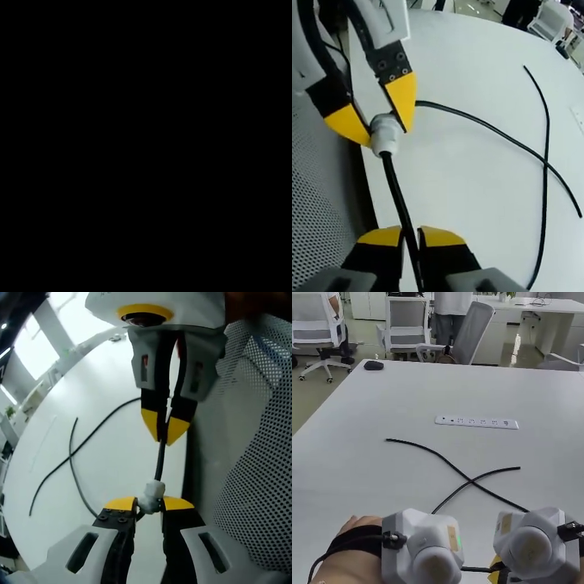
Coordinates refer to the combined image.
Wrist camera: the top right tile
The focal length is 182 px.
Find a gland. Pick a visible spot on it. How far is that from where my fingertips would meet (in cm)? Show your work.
Where the fingertips would meet: pixel (420, 231), depth ≈ 12.5 cm
Gland: pixel (382, 133), depth ≈ 12.2 cm
Ahead = object depth − fingertip depth = 12.2 − 12.5 = -0.3 cm
Right of the fingertips ≈ -2.6 cm
Down from the fingertips ≈ -7.1 cm
Distance = √(ahead² + right² + down²) = √((-0.3)² + (-2.6)² + (-7.1)²) = 7.6 cm
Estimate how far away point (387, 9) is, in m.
0.081
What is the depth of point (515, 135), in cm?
28.6
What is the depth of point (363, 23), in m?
0.083
